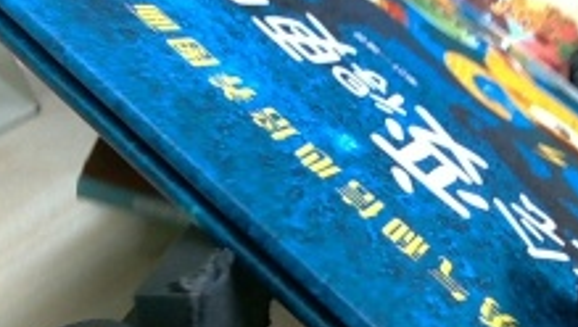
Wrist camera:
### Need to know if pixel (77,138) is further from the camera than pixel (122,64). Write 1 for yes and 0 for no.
1

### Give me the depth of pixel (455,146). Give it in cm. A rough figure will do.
Approx. 16 cm

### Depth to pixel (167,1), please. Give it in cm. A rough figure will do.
Approx. 14 cm

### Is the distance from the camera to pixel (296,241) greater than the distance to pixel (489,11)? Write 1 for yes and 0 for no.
0

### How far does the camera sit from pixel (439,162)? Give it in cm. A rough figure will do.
Approx. 14 cm

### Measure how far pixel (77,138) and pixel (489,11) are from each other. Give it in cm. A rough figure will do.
Approx. 25 cm

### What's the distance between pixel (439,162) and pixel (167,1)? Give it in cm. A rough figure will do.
Approx. 7 cm

